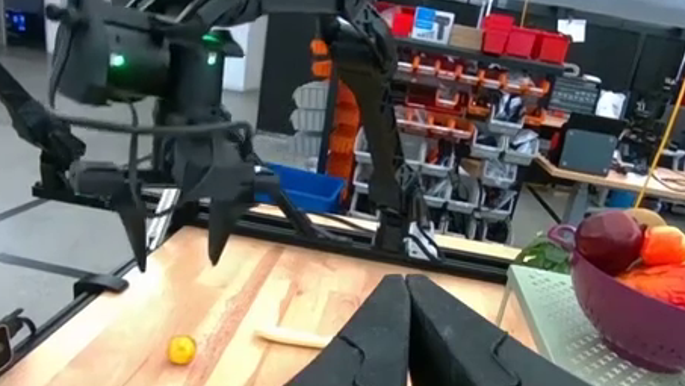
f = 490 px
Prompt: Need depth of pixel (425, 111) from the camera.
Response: 238.8cm

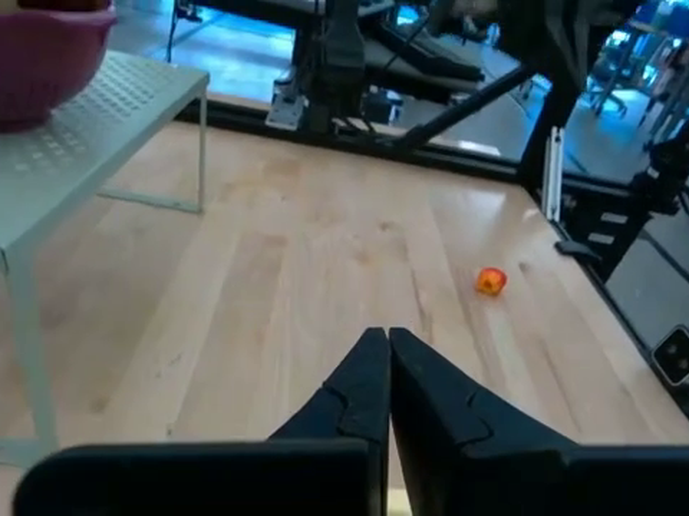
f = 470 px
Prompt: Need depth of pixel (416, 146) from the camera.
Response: 76.8cm

